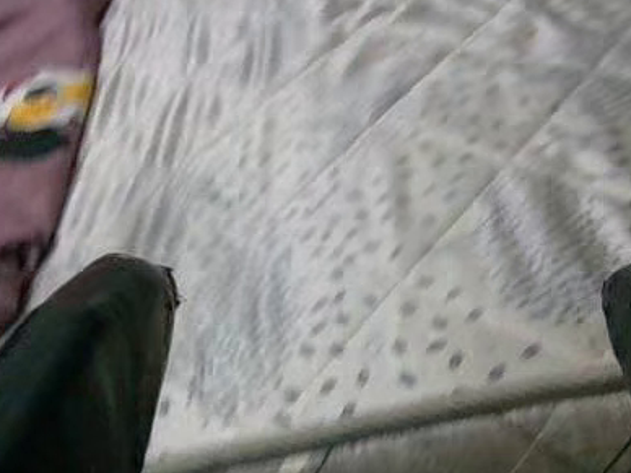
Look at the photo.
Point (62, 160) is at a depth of 18.9 inches.
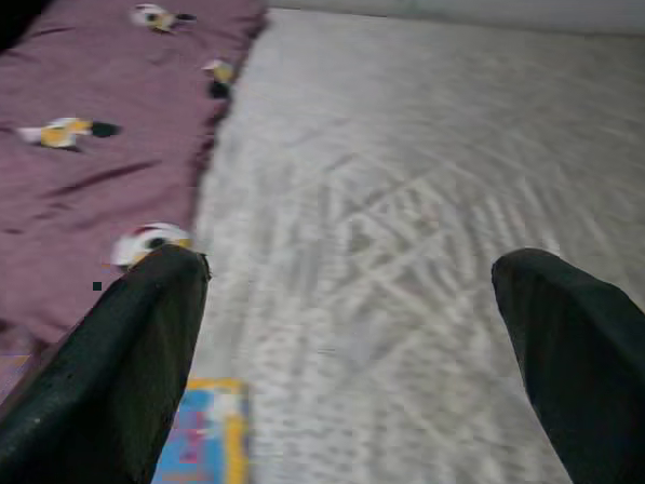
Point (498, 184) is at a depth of 27.5 inches.
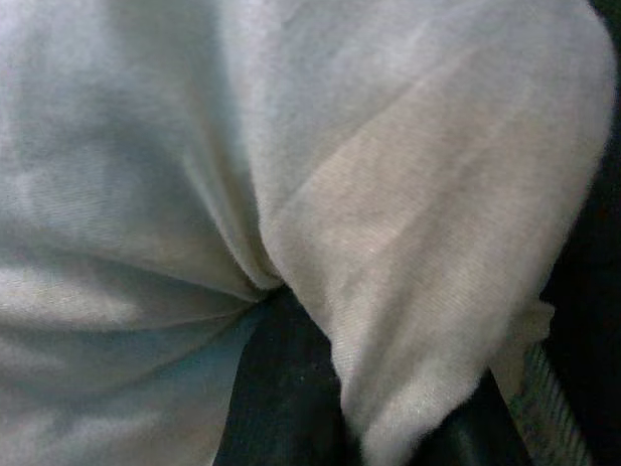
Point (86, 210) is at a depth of 2.4 inches.
